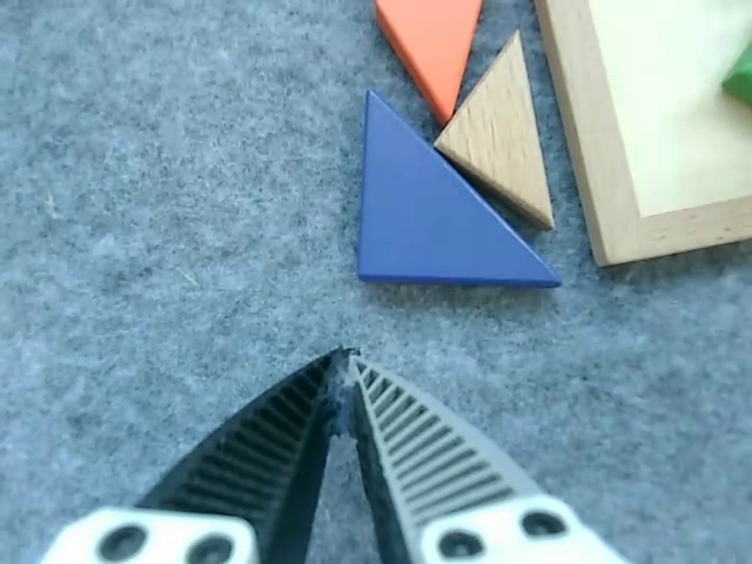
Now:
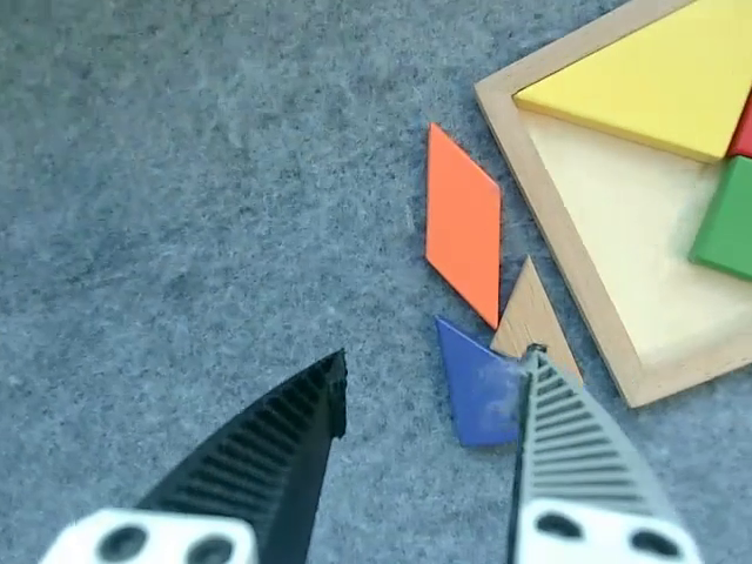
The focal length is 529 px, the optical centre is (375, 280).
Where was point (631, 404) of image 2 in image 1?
[611, 260]
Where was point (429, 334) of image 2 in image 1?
[353, 127]
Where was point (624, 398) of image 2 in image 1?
[602, 254]
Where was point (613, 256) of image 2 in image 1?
[627, 58]
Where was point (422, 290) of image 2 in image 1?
[359, 63]
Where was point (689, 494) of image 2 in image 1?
[660, 412]
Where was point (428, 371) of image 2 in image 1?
[339, 178]
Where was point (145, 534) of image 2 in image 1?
on the gripper
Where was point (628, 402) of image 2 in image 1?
[606, 258]
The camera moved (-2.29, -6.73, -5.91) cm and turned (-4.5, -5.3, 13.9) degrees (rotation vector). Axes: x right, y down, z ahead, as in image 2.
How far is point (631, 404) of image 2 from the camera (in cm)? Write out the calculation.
Match in image 1: (611, 260)
Lens distortion: small
Corrected for the turn = (611, 260) rotated by (4.5, 5.3, -13.9) degrees = (657, 151)
Disparity in y = 151 - 404 = -253 px
Pixels from centre = 151 - 280 = -129 px
Depth = (focal length × move down - pixels from centre × move ahead) / disparity = (529 × (-6.73) - (-129) × (-5.91)) / (-253) = (-3560.17 - 762.39) / (-253) = -4322.56 / (-253) = 17.1 cm
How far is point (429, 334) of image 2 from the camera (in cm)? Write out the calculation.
Match in image 1: (353, 127)
Lens distortion: small
Corrected for the turn = (353, 127) rotated by (4.5, 5.3, -13.9) degrees = (360, 86)
Disparity in y = 86 - 334 = -248 px
Pixels from centre = 86 - 280 = -194 px
Depth = (focal length × move down - pixels from centre × move ahead) / disparity = (529 × (-6.73) - (-194) × (-5.91)) / (-248) = (-3560.17 - 1146.54) / (-248) = -4706.71 / (-248) = 19.0 cm
